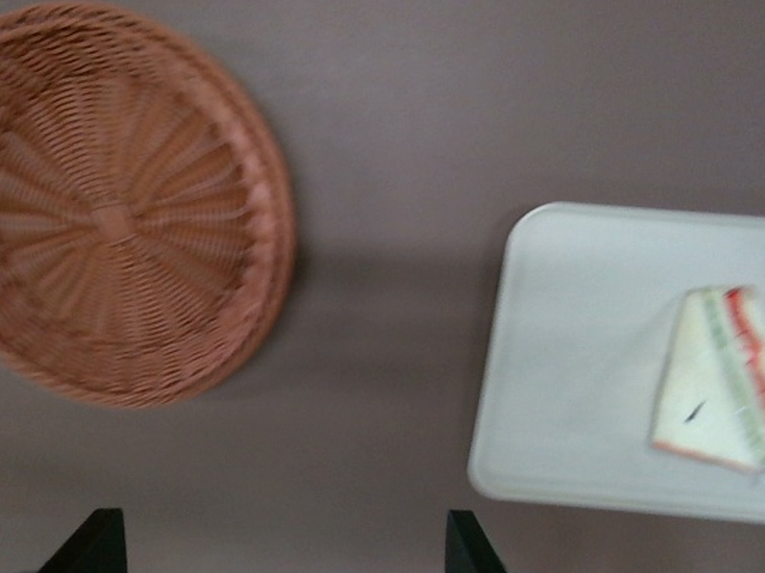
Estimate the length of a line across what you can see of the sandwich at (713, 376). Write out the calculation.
Real size: about 14.4 cm
Opposite edges: (713, 287), (713, 462)
Apparent size = 462 - 287 = 175 px
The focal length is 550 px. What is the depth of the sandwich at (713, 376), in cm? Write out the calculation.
Depth = focal length * real size / apparent size = 550 * 14.4 / 175 = 45.3 cm
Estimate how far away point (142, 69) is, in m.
0.39
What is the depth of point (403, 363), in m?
0.48
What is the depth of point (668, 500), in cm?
50.4
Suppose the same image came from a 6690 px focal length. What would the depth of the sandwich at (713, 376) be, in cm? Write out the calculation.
Depth = focal length * real size / apparent size = 6690 * 14.4 / 175 = 550.5 cm
